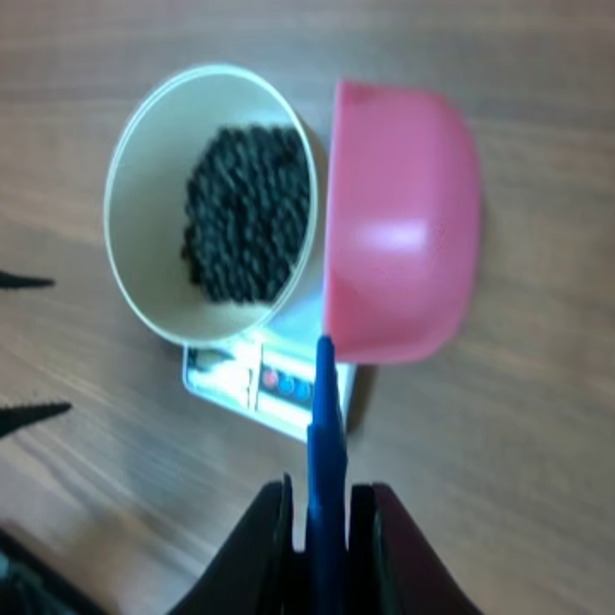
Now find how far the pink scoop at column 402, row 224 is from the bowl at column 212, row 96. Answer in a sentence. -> Between the bowl at column 212, row 96 and the pink scoop at column 402, row 224, the distance is 25.6 cm.
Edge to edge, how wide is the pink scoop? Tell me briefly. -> The pink scoop is approximately 4.3 cm in width.
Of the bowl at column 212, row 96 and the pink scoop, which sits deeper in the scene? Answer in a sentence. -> Of the bowl at column 212, row 96 and the pink scoop, the one with the larger depth is the bowl.
